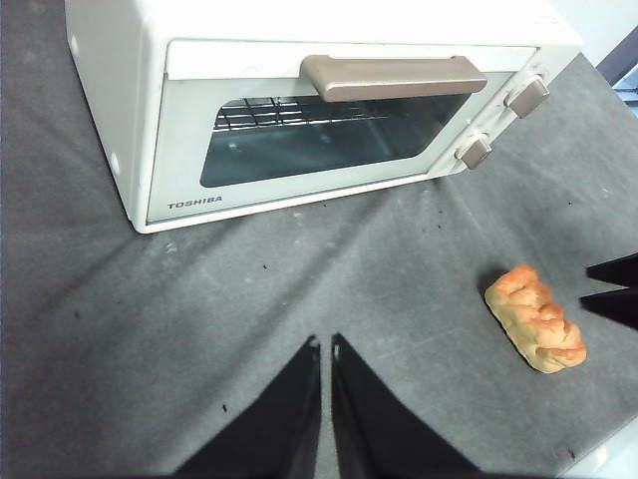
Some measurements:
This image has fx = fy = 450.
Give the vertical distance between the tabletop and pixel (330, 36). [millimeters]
204
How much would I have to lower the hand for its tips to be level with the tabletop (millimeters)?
223
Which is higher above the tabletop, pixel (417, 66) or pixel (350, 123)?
pixel (417, 66)
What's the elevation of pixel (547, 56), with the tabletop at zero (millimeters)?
193
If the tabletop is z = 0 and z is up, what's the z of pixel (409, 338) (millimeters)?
0
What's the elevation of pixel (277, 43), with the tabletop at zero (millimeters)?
199
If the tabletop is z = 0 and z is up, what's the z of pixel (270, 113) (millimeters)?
37
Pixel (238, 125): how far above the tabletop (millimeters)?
31
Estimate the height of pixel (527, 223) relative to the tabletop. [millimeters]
0
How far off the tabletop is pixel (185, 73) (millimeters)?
180
